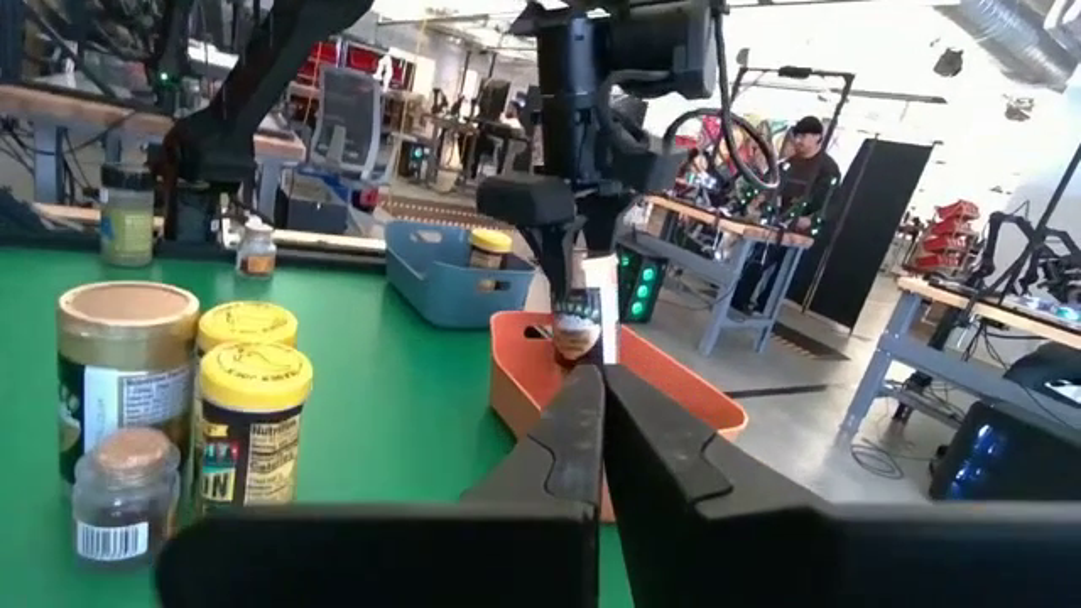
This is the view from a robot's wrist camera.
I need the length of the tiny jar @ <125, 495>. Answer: 6.4 cm
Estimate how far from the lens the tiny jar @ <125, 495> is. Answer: 24.7 cm
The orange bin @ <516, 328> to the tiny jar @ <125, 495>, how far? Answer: 31.6 cm
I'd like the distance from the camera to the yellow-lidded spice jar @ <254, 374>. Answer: 25.8 cm
